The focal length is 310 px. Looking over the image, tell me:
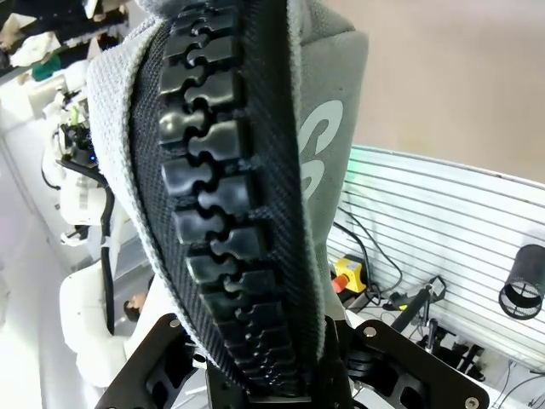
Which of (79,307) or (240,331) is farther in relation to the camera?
(79,307)

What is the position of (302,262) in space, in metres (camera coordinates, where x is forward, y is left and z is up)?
(0.063, -0.006, -0.011)

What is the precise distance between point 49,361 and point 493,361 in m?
3.265

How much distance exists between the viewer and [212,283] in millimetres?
61

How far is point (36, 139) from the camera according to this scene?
152.28 inches

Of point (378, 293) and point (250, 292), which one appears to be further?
point (378, 293)

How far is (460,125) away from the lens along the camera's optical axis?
28.9 centimetres

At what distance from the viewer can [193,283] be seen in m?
0.062

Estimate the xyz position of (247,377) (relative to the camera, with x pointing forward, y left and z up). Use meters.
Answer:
(0.075, 0.007, -0.044)

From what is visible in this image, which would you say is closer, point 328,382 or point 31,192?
point 328,382

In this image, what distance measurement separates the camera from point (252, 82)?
0.167 ft

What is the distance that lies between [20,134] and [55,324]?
3.060 meters

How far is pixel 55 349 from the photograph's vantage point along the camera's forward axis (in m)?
2.410

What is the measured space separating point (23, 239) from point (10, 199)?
63.1 cm

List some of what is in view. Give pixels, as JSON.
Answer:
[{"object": "pouch", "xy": [329, 103]}]

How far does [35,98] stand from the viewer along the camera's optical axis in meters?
3.684

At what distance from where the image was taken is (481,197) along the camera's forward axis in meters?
0.443

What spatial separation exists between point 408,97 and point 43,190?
5.496m
